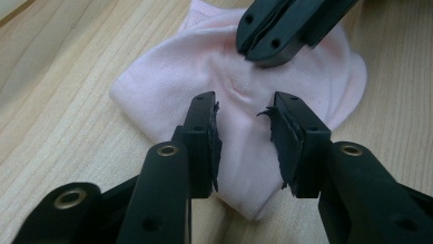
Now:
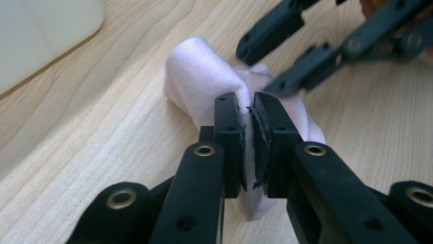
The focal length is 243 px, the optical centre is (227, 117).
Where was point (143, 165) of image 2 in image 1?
[97, 156]
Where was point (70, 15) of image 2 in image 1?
out of view
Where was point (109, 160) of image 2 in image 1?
[55, 154]
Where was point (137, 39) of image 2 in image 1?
[85, 3]
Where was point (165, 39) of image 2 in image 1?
[120, 0]
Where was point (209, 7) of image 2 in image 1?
out of view
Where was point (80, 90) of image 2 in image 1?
[16, 72]
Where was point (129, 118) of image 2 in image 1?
[79, 100]
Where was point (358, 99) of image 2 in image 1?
[360, 51]
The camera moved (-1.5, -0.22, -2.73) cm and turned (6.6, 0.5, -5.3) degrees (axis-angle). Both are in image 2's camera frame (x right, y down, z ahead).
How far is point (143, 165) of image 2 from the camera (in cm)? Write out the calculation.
Match in image 1: (97, 156)
Lens distortion: small
Corrected for the turn = (97, 156) rotated by (-6.6, -0.5, 5.3) degrees = (87, 173)
Shift in x = 87 - 143 = -56 px
Pixels from centre = 87 - 227 = -140 px
Depth = (focal length × move right - pixels from centre × move ahead) / shift = (243 × (-1.5) - (-140) × (-2.73)) / (-56) = (-364.5 - 382.2) / (-56) = -746.7 / (-56) = 13.3 cm
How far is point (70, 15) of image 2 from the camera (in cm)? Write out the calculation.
Match in image 1: out of view, so can't triangulate
Estimated depth ≈ 15.1 cm
